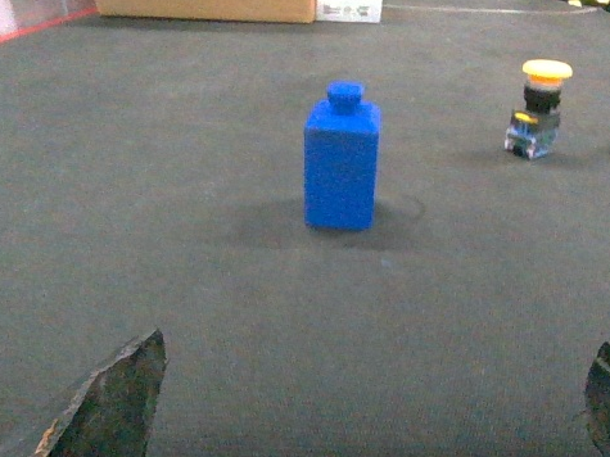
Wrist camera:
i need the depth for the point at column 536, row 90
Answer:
It's 434 mm away.
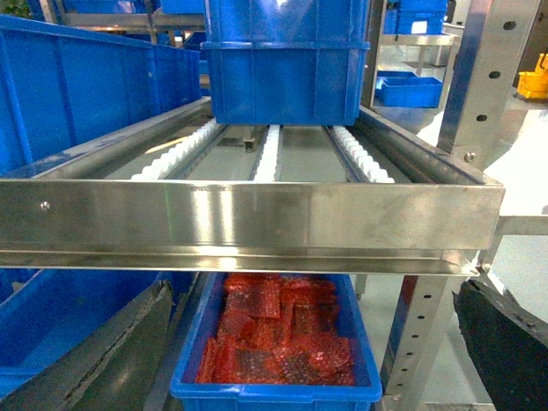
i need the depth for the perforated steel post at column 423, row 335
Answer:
It's 623 mm away.
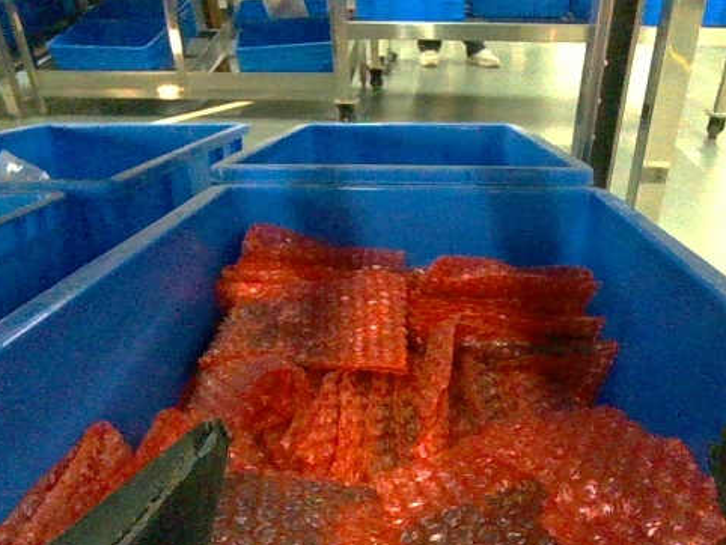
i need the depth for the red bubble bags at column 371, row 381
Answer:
It's 383 mm away.
